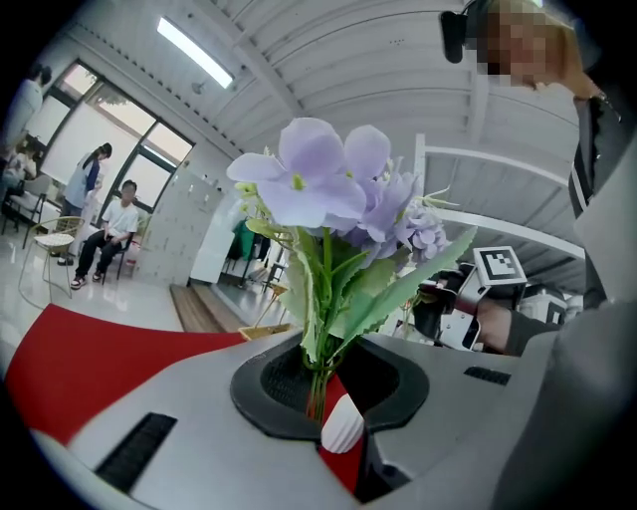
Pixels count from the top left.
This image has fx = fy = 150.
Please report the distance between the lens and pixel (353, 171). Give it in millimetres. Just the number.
73
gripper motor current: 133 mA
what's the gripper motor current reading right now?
133 mA
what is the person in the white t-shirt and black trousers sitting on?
a chair
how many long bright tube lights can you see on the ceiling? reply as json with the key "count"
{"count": 1}
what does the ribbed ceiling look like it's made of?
white painted metal
